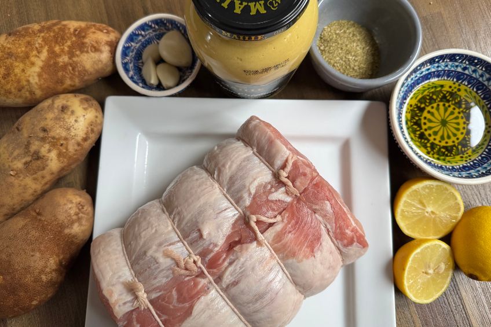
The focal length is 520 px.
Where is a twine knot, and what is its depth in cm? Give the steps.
Location: (285, 177)
Endpoints: (288, 154), (290, 195)
Size in the image = √((290 − 288)² + (195 − 154)²) = 41 px
Actual size ≈ 3.0 cm
Depth = focal length × actual size ÷ size in the image = 520 × 3.0 ÷ 41 = 38.0 cm
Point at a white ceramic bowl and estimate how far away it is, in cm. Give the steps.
Location: (139, 44)
Endpoints: (146, 16), (155, 96)
Size in the image = √((155 − 146)² + (96 − 16)²) = 81 px
Actual size ≈ 7.1 cm
Depth = focal length × actual size ÷ size in the image = 520 × 7.1 ÷ 81 = 45.6 cm
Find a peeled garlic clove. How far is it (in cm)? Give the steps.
Location: (175, 49)
Endpoints: (165, 35), (188, 66)
Size in the image = √((188 − 165)² + (66 − 35)²) = 39 px
Actual size ≈ 3.4 cm
Depth = focal length × actual size ÷ size in the image = 520 × 3.4 ÷ 39 = 45.3 cm
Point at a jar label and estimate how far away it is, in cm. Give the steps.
Location: (255, 88)
Endpoints: (222, 88), (286, 84)
Size in the image = √((286 − 222)² + (88 − 84)²) = 64 px
Actual size ≈ 5.4 cm
Depth = focal length × actual size ÷ size in the image = 520 × 5.4 ÷ 64 = 43.9 cm
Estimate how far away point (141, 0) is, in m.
0.488
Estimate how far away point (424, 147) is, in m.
0.457
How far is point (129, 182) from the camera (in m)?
0.454
